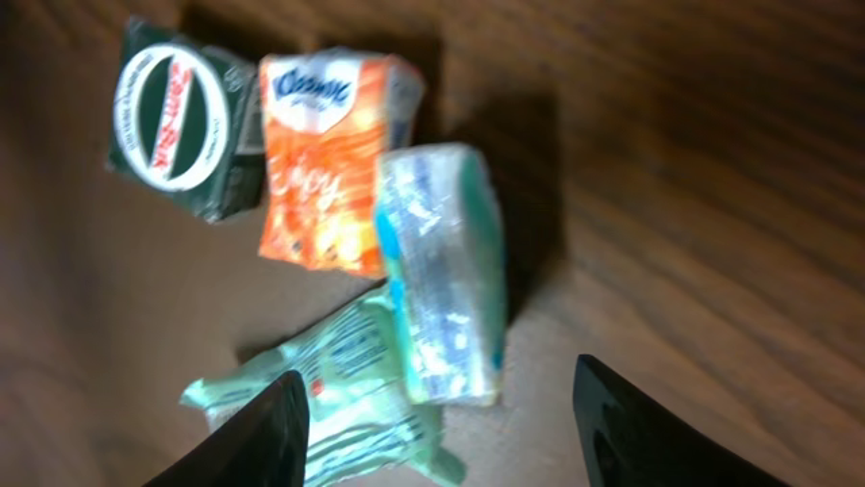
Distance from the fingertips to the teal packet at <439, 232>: 47 millimeters.
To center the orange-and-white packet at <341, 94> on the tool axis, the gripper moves 29 millimeters left and 55 millimeters up.
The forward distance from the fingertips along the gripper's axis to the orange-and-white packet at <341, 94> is 78 millimeters.
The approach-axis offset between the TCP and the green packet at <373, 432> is 39 millimeters.
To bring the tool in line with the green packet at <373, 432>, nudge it left.
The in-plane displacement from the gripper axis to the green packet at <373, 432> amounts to 19 millimeters left and 53 millimeters down.
